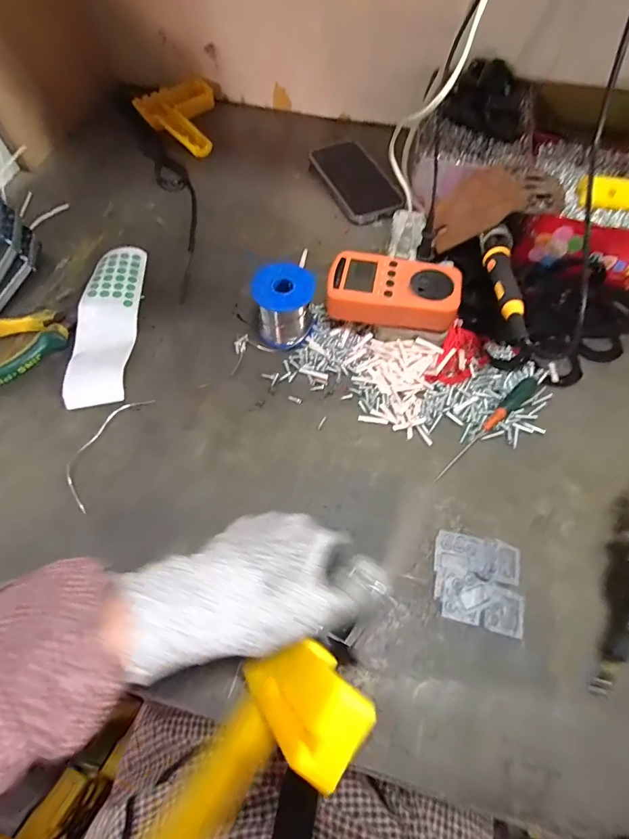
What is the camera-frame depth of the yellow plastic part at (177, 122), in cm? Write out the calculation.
Opposite edges: (132, 103), (215, 103)
Real size parallel to the image plane ≈ 12.5 cm
Size in the image = 215 - 132 = 83 px
Focal length ≈ 430 px
Distance from the camera = focal length * real size / size in the image = 430 * 12.5 / 83 = 64.8 cm
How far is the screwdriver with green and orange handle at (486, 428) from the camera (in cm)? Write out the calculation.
Opposite edges: (435, 481), (543, 373)
Real size parallel to the image plane ≈ 14.2 cm
Size in the image = sqrt((543 - 435)^2 + (481 - 373)^2) = 153 px
Distance from the camera = focal length * real size / size in the image = 430 * 14.2 / 153 = 39.9 cm
